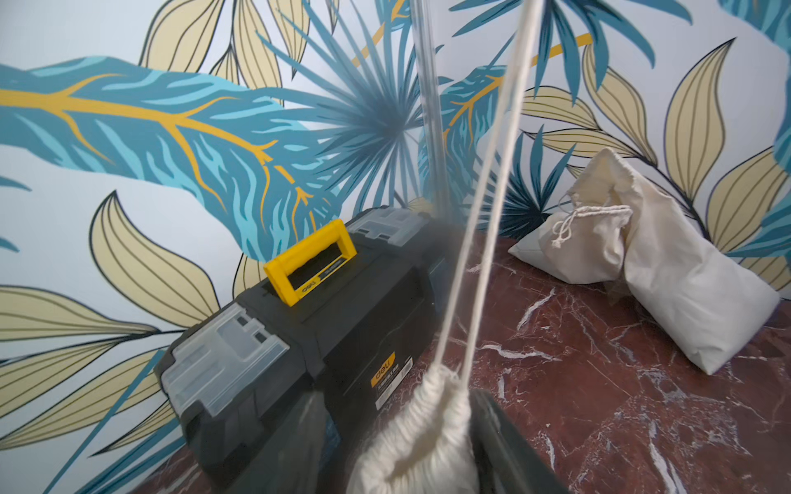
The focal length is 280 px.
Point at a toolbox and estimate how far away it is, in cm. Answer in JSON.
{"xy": [331, 328], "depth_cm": 30.8}
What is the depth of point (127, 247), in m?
0.338
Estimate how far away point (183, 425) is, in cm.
24.4
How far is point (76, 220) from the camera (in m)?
0.303
